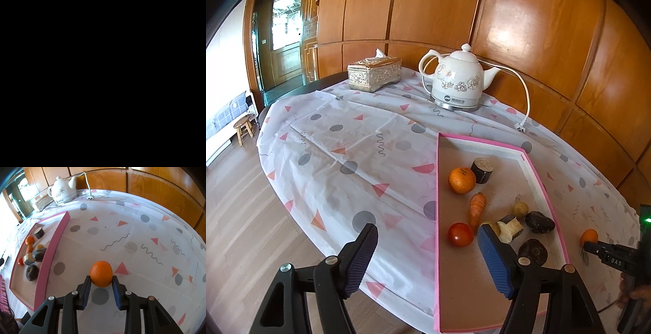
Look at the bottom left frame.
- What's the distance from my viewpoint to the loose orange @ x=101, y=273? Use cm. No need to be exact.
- 10 cm
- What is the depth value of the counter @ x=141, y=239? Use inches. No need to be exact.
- 7 in
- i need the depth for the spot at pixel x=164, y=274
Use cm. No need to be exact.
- 13 cm
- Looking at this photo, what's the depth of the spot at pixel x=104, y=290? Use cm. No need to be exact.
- 13 cm
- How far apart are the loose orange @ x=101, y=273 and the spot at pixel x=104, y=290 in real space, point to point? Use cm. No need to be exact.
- 5 cm
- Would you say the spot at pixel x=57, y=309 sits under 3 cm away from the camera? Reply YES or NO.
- NO
